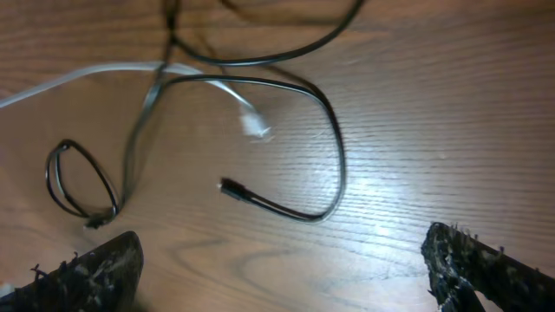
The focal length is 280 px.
> Guess how far the spot at pixel <284, 37> is from the lens. Measure in cm. Round it. Digits only.
20
> Relative to the camera, is the spot at pixel <217, 207> farther off than the spot at pixel <19, 141>? Answer yes or no.
No
> Which is the more faraway one, the spot at pixel <195, 256> or the spot at pixel <355, 219>?
spot at pixel <195, 256>
